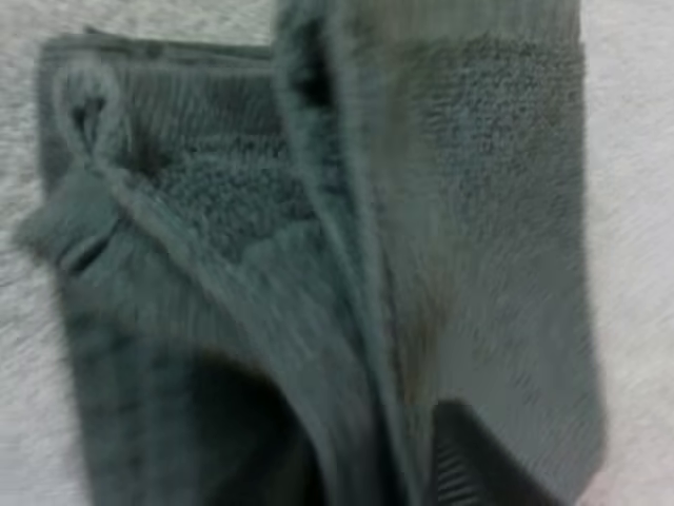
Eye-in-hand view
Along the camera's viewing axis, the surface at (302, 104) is 4 inches out.
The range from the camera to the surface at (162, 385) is 4 inches.
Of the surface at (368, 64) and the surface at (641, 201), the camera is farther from the surface at (641, 201).
